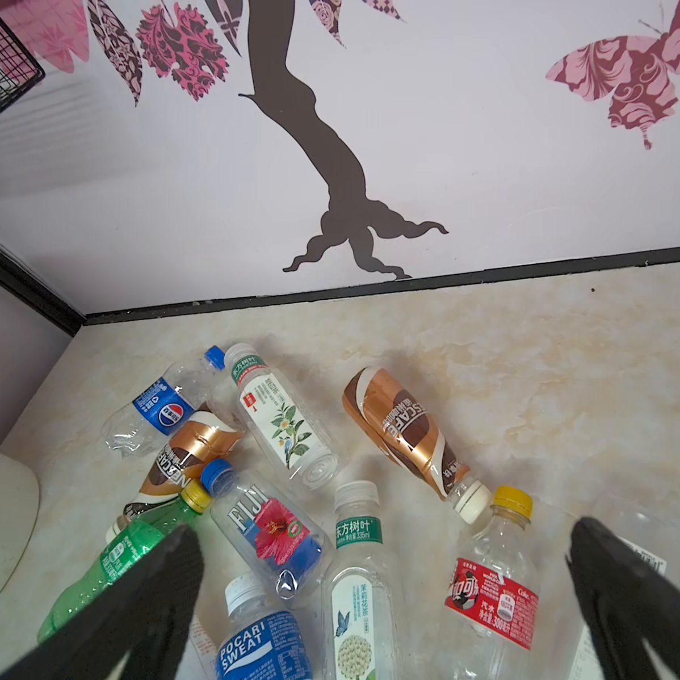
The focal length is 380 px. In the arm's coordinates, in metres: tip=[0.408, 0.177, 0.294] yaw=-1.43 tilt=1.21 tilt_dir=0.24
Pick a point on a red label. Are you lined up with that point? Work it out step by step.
Red label: pixel (496, 601)
Where the gripper would land if it went straight down: (471, 633)
Offset right in the image ~ 0.019 m
Offset up in the image ~ 0.014 m
Image right, in the arm's axes = (cos(yaw), sin(yaw)) = (cos(-1.43), sin(-1.43)) = (0.140, -0.990)
Image up, in the arm's axes = (-sin(yaw), cos(yaw)) = (0.990, 0.140)
Move = offset right * image right + offset up * image up = 0.019 * (0.140, -0.990) + 0.014 * (0.990, 0.140) = (0.017, -0.017) m
New position = tip + move = (0.408, 0.177) + (0.017, -0.017) = (0.425, 0.160) m
Length of the move = sqrt(0.017**2 + (-0.017)**2) = 0.024 m
Lined up (within 0.02 m)? 0.024 >= 0.02, so no
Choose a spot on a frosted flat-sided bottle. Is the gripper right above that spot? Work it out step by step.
Frosted flat-sided bottle: pixel (288, 429)
Where the gripper would land if it went straight down: (471, 633)
Offset right in the image ~ -0.155 m
Offset up in the image ~ 0.156 m
Image right, in the arm's axes = (cos(yaw), sin(yaw)) = (cos(-1.43), sin(-1.43)) = (0.140, -0.990)
Image up, in the arm's axes = (-sin(yaw), cos(yaw)) = (0.990, 0.140)
Move = offset right * image right + offset up * image up = -0.155 * (0.140, -0.990) + 0.156 * (0.990, 0.140) = (0.133, 0.175) m
New position = tip + move = (0.408, 0.177) + (0.133, 0.175) = (0.541, 0.352) m
Length of the move = sqrt(0.133**2 + 0.175**2) = 0.220 m
Lined up (within 0.02 m)? 0.220 >= 0.02, so no
